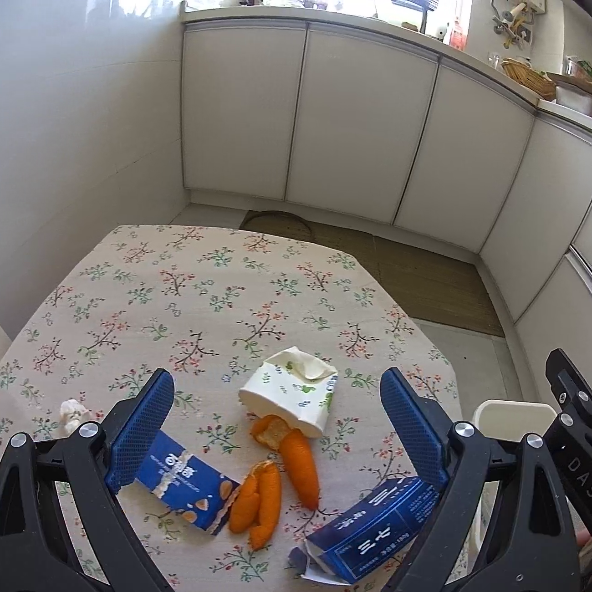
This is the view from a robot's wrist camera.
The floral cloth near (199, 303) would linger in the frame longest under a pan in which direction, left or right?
Left.

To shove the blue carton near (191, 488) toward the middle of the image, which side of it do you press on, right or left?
Left.

